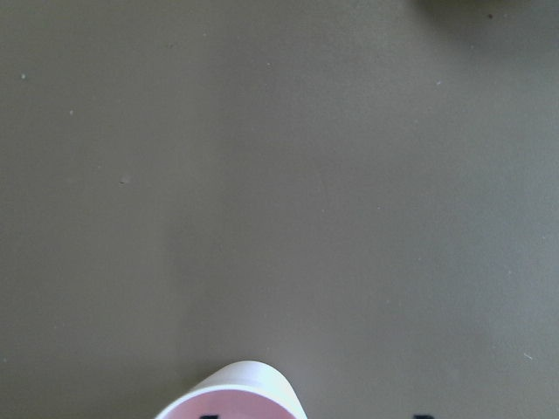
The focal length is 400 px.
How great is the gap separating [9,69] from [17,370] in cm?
19.3

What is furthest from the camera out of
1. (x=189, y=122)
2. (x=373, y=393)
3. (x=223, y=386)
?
(x=189, y=122)

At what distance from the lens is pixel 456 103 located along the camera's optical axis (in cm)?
25.8

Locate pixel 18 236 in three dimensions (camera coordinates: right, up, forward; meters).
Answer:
(-0.165, -0.018, 0.253)

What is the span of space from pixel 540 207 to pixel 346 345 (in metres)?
0.147

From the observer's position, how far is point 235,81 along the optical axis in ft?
0.861

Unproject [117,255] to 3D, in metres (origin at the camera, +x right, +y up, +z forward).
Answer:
(-0.101, -0.029, 0.251)

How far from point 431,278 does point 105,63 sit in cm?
25.0

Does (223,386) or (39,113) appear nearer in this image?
(223,386)

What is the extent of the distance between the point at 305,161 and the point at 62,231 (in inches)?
6.25

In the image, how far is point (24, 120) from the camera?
26.2cm

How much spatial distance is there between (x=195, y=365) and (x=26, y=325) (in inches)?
4.21

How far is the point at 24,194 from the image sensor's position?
25.6 centimetres

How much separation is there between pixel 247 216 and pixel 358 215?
69 millimetres

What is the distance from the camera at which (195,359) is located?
9.55 inches

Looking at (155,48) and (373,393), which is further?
(155,48)

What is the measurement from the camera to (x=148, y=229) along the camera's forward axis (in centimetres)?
25.2

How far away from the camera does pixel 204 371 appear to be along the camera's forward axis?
0.793 feet

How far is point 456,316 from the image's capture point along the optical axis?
0.797 ft

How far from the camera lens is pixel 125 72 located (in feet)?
0.868

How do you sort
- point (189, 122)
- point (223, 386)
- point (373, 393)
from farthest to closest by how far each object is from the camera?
point (189, 122) → point (373, 393) → point (223, 386)

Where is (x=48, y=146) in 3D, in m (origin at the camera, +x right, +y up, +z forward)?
(-0.149, 0.040, 0.260)
